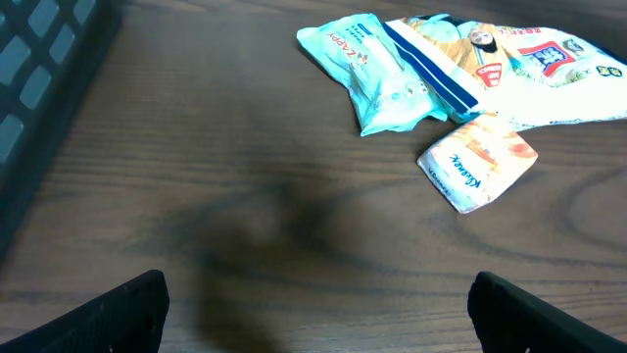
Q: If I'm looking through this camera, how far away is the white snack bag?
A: 26.3 cm
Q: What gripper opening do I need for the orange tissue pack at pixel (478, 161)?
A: 7.5 cm
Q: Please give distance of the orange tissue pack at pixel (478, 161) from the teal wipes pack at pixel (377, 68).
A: 10.6 cm
